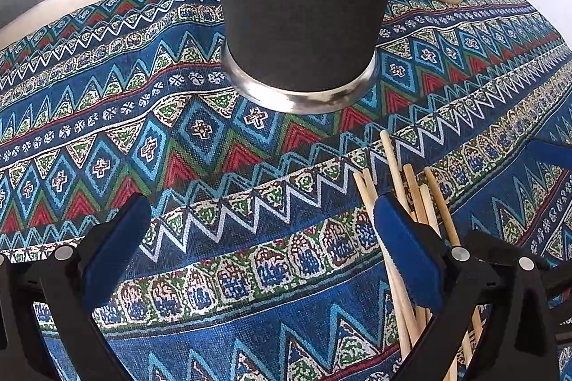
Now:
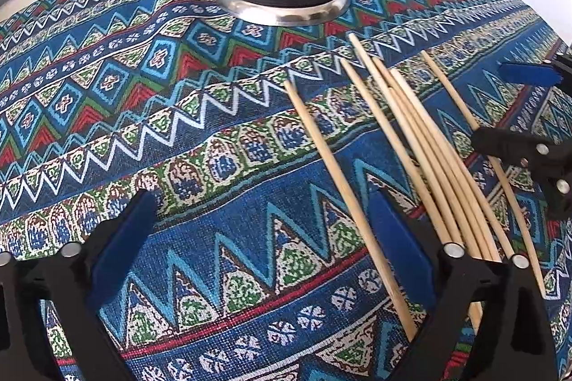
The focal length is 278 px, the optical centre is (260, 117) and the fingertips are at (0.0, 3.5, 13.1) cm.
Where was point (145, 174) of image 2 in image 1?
[131, 285]
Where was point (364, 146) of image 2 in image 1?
[345, 293]
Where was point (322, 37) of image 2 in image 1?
[335, 134]
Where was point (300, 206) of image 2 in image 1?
[266, 344]
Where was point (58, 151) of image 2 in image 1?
[55, 236]
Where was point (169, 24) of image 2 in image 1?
[162, 103]
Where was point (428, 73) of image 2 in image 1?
[450, 185]
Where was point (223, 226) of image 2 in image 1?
[196, 345]
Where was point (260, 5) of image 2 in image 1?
[268, 85]
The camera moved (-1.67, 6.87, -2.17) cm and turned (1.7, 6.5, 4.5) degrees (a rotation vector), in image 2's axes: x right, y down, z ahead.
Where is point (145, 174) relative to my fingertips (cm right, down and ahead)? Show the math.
Same point in image 1: (131, 285)
Lens distortion: too large to triangulate
Depth ≈ 12.4 cm
Right of the camera ≈ -5.5 cm
Down from the camera ≈ 2.7 cm
Offset = (right, down, depth) - fingertips = (-5.5, 2.7, 12.4) - (0.0, 3.5, 13.1) = (-5.5, -0.8, -0.7) cm
If I closed now, would that point be between the fingertips? no
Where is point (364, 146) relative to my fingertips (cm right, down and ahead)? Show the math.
Same point in image 1: (345, 293)
Lens distortion: too large to triangulate
Depth ≈ 13.4 cm
Right of the camera ≈ 5.3 cm
Down from the camera ≈ 1.5 cm
Offset = (right, down, depth) - fingertips = (5.3, 1.5, 13.4) - (0.0, 3.5, 13.1) = (5.3, -2.0, 0.3) cm
If I closed now, would that point be between the fingertips? no
